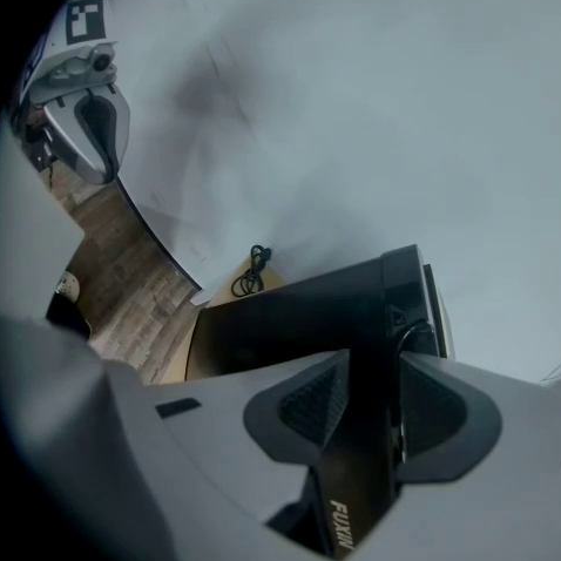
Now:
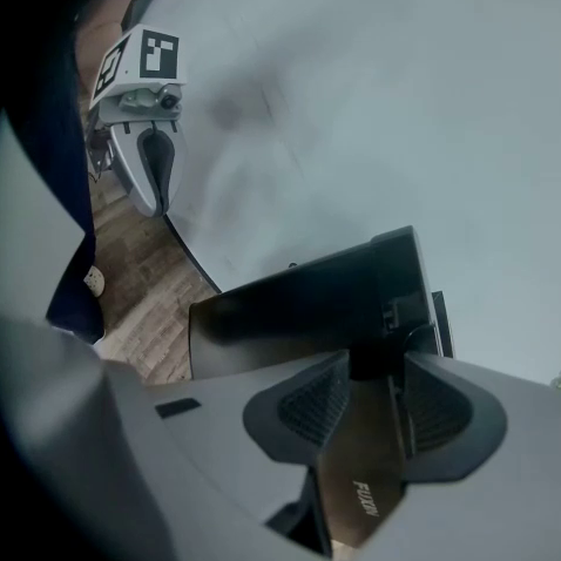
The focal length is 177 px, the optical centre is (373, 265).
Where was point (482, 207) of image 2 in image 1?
[485, 154]
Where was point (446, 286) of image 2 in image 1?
[442, 263]
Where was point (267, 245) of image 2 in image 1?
[228, 227]
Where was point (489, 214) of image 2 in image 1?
[495, 164]
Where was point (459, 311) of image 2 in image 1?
[459, 293]
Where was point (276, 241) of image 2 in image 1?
[236, 220]
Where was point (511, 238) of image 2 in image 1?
[522, 199]
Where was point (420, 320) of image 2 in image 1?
on the gripper
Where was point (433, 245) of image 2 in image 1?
[423, 209]
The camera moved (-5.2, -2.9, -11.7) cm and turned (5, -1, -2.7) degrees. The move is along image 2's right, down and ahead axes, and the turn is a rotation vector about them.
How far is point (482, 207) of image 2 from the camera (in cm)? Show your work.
In image 1: (485, 154)
Lens distortion: too large to triangulate
Estimated depth ≈ 41.6 cm
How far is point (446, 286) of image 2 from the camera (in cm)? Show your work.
In image 1: (442, 263)
Lens distortion: small
Corrected for the turn = (442, 263) rotated by (-5, 1, 2.7) degrees = (445, 282)
Parallax in y = 282 − 286 = -4 px, too small to triangulate
Estimated depth ≈ 58.3 cm
